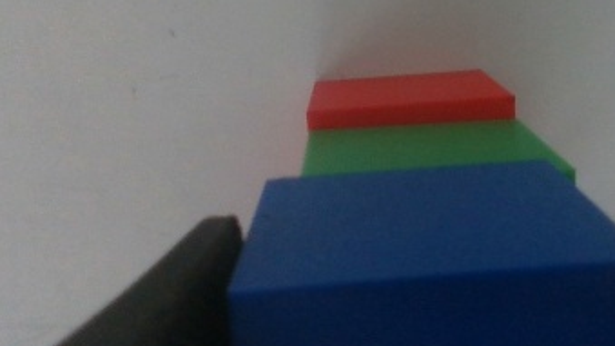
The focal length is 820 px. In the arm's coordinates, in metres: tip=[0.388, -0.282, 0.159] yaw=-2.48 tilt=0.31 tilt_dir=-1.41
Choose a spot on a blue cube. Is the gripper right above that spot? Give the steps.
Blue cube: at (430, 278)
Where the gripper would land: (447, 274)
Error right in the image ≈ -0.004 m
Error up in the image ≈ 0.004 m
Image right, in the arm's axes = (cos(yaw), sin(yaw)) = (cos(-2.48), sin(-2.48)) = (-0.789, -0.614)
Image up, in the arm's axes = (-sin(yaw), cos(yaw)) = (0.614, -0.789)
Move = error right × image right + error up × image up = -0.004 × (-0.789, -0.614) + 0.004 × (0.614, -0.789) = (0.006, -0.001) m
Goal = tip + move = (0.388, -0.282) + (0.006, -0.001) = (0.394, -0.283) m
Length of the move = √(0.006² + (-0.001)²) = 0.006 m
Lined up (within 0.02 m)? 0.006 < 0.02, so yes
